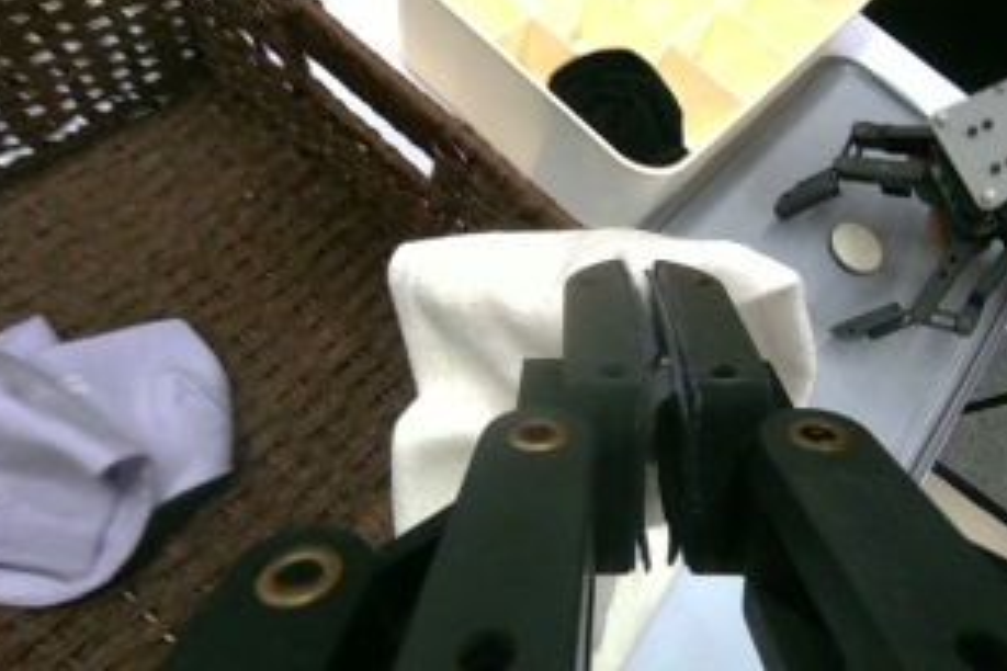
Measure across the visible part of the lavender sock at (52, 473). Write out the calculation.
Physical size: about 10.9 cm
Opposite edges: (52, 327), (52, 603)
Size in the image = 603 - 327 = 276 px
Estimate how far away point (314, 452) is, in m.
0.311
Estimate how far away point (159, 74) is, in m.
0.364
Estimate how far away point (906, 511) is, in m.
0.062
